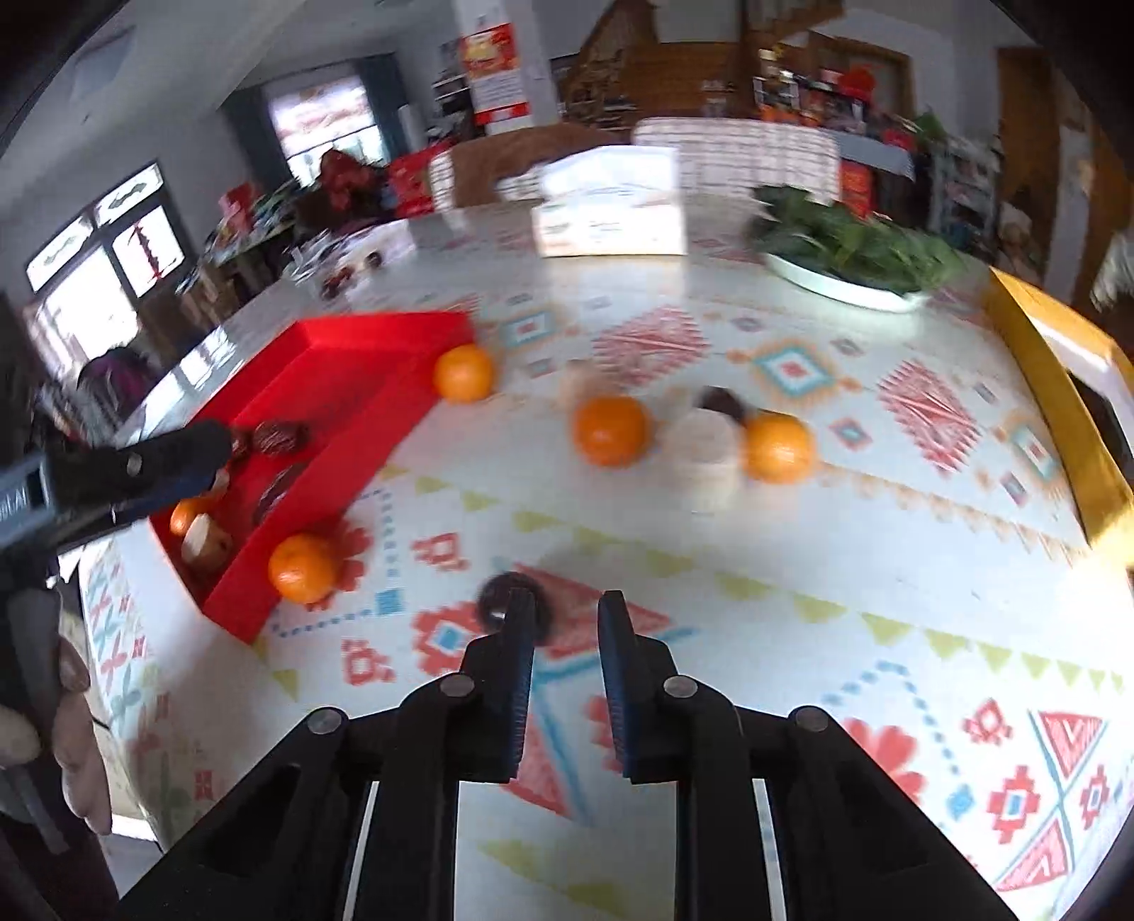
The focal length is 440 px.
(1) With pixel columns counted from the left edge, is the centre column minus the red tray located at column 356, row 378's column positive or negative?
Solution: positive
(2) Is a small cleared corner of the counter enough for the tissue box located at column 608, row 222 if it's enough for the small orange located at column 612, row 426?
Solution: no
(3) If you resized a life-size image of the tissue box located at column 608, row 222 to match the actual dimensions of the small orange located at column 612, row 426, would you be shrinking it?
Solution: yes
